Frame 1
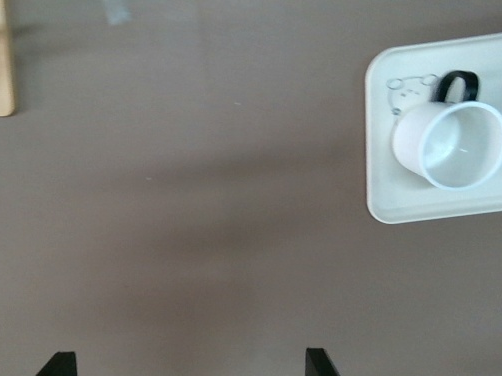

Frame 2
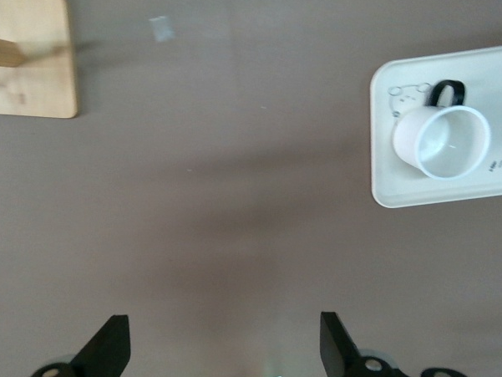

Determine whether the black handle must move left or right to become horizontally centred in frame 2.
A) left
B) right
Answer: A) left
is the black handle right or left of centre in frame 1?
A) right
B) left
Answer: A) right
